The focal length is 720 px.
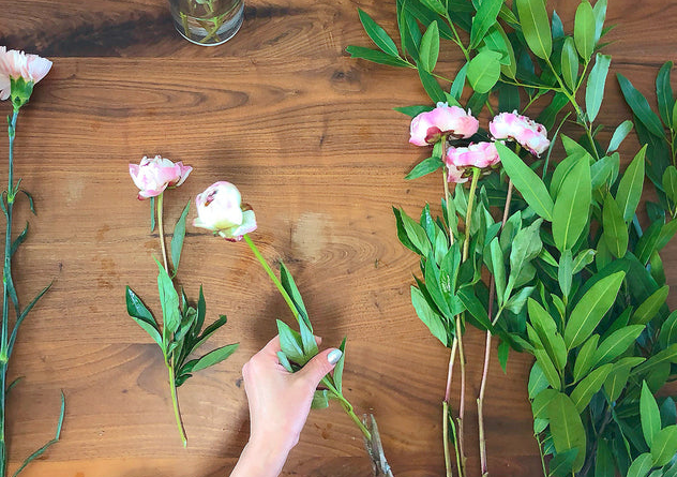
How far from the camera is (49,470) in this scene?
1017 millimetres

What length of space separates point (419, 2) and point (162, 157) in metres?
0.44

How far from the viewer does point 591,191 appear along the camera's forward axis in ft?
3.05

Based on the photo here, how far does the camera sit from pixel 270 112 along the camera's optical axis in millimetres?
1057

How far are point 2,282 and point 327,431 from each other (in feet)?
1.69

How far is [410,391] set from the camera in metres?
1.05

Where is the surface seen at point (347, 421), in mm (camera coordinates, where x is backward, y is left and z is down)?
(-1045, -11, 259)

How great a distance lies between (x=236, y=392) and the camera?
1.03m

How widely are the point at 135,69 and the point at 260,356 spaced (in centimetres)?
46

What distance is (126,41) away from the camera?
1052 mm

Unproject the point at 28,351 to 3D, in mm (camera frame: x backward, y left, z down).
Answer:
(-1020, 445, 161)

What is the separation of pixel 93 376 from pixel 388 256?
46 cm

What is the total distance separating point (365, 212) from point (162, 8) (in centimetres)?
44

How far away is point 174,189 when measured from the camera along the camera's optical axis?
104 centimetres

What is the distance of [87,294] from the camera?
3.37ft

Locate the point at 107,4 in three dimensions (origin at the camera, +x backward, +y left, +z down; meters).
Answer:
(-1.06, 0.35, -0.35)

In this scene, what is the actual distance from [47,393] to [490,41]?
2.64ft

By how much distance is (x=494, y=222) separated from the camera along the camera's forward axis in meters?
0.98
